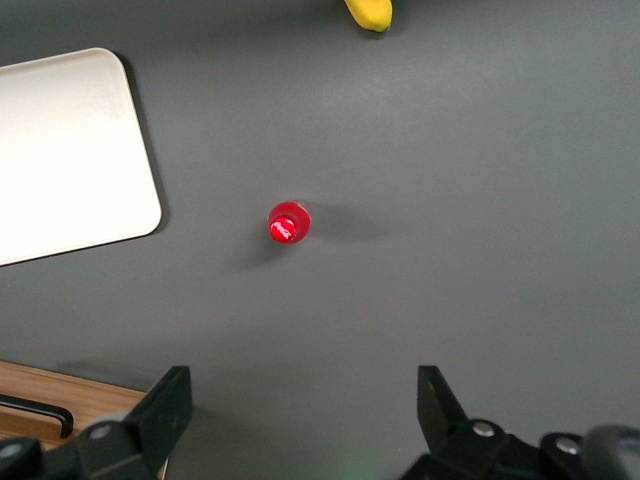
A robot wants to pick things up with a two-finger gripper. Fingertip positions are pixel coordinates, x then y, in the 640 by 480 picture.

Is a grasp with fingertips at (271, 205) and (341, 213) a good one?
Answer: No

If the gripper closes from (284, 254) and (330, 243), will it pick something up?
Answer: No

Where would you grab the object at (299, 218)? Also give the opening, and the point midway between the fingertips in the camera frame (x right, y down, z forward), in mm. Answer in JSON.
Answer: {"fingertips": [[266, 207], [309, 241]], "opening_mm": 63, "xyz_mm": [-42, -18, 448]}

